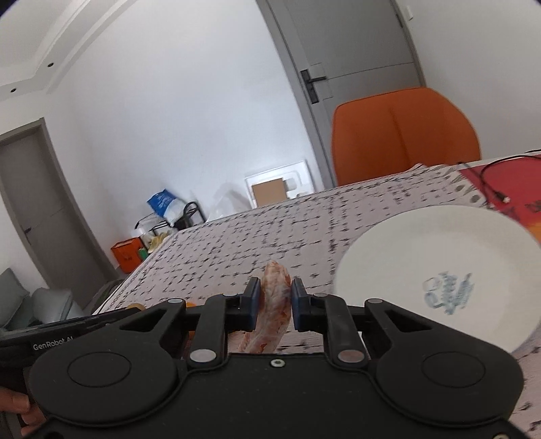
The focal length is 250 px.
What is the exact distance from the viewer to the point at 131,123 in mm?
1743

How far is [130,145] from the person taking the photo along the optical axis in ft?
6.014

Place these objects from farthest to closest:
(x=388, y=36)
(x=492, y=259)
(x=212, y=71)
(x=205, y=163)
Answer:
(x=205, y=163) → (x=212, y=71) → (x=388, y=36) → (x=492, y=259)

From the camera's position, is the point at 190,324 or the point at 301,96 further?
the point at 301,96

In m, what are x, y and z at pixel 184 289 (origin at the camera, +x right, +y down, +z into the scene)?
(-0.140, 0.100, 0.351)

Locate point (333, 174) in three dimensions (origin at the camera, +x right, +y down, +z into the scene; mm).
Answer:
(377, -336, 1672)

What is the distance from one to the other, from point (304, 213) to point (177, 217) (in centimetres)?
163.9

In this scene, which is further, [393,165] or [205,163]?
[205,163]

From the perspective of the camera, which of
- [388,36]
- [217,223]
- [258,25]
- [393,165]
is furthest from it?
[258,25]

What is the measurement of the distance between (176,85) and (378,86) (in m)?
1.415

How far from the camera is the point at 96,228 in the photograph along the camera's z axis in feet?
7.608

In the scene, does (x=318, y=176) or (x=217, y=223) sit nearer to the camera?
(x=217, y=223)

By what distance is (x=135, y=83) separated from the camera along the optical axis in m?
1.576

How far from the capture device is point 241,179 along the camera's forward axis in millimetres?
1834

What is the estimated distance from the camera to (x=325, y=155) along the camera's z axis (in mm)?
1630

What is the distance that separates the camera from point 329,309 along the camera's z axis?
0.088m

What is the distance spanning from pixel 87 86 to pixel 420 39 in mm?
2714

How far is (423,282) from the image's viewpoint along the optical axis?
0.688 feet

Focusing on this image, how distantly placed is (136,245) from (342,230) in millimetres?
2291

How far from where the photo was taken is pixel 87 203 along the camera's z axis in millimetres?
2216

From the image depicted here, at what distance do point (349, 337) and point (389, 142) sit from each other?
2.376 feet

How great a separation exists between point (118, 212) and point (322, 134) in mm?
2048

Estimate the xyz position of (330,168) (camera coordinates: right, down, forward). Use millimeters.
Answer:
(353, -375, 1657)
